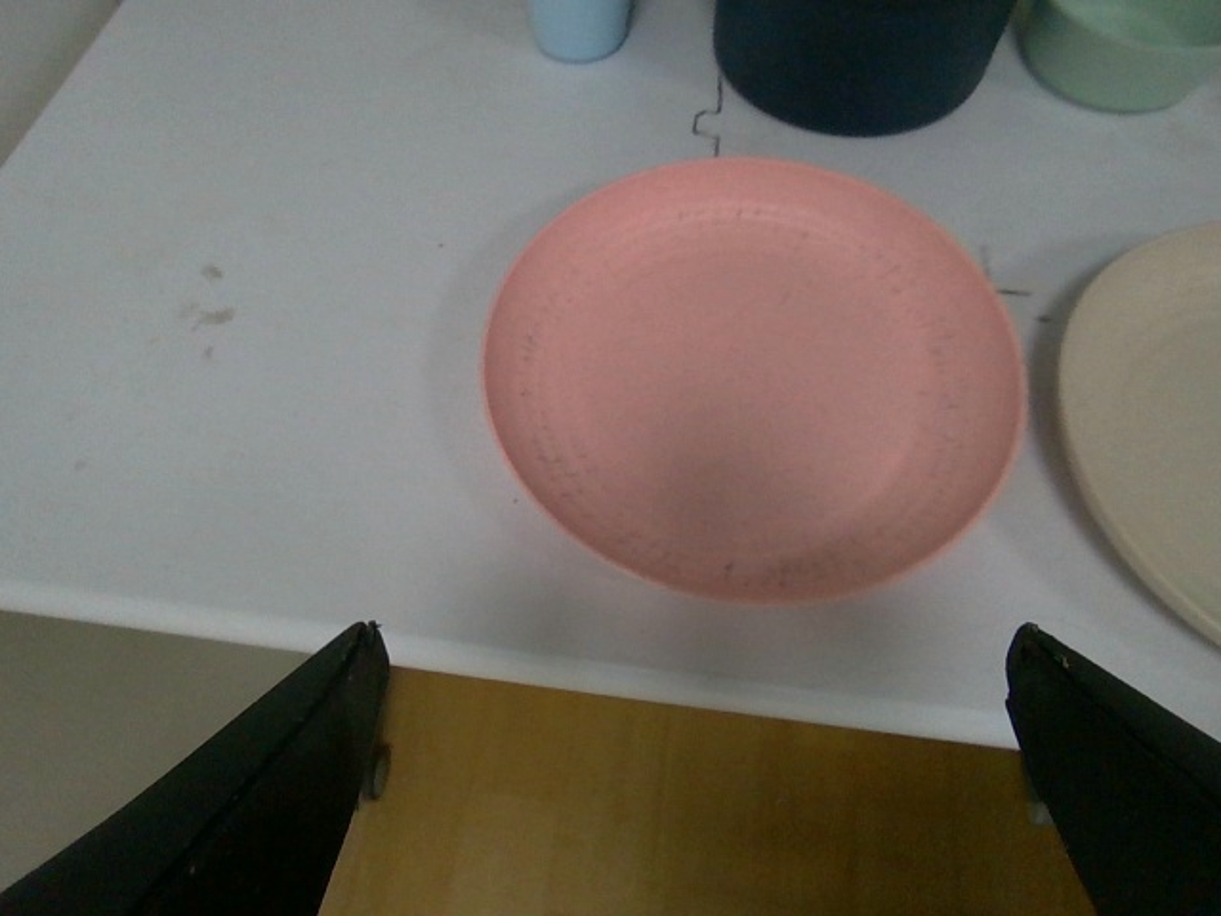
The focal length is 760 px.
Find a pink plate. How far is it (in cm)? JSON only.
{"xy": [754, 373], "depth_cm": 34.6}
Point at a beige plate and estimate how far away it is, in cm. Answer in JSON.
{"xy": [1164, 439], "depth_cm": 31.6}
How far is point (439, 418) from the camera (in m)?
0.342
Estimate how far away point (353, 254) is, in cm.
38.9
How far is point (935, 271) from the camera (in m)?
0.352
